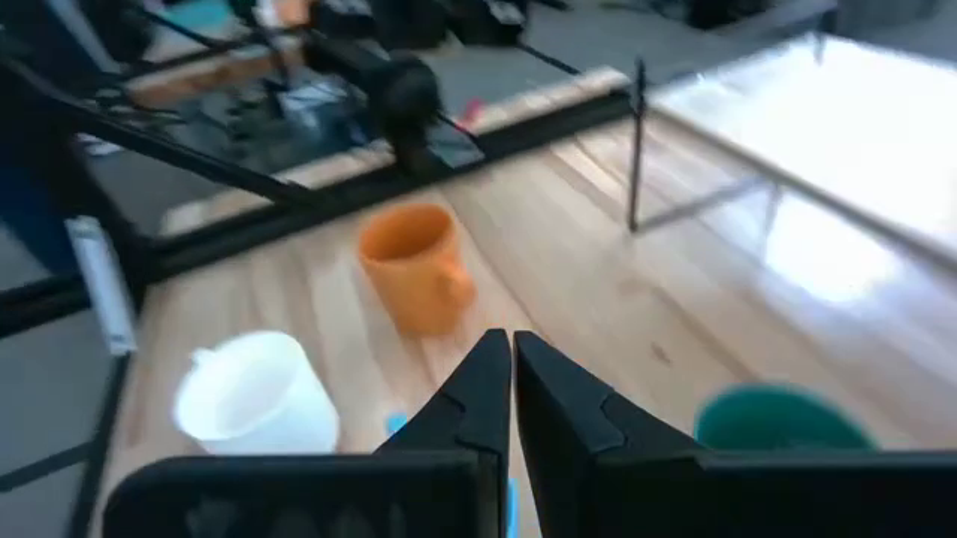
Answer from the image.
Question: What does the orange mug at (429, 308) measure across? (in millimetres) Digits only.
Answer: 75

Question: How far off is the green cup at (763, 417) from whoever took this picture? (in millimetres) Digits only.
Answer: 254

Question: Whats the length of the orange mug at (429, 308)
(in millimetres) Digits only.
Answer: 119

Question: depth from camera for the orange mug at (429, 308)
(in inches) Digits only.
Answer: 16.4

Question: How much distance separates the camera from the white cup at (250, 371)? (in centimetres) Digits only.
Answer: 36.0

